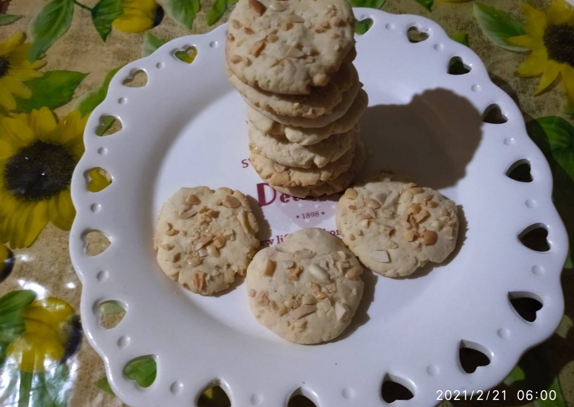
(1) Before I do anything, I need to know how wide the heart-shaped cutout at <396, 389> is. [centimeters] Answer in JSON.
Solution: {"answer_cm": 1.9}
(2) Before I go further, how long is the cookie at <301, 101>? [centimeters] Answer in JSON.
Solution: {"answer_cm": 5.7}
(3) How far is the heart-shaped cutout at <396, 389> from me, looking through this camera? [centimeters] Answer in JSON.
Solution: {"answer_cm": 33.7}
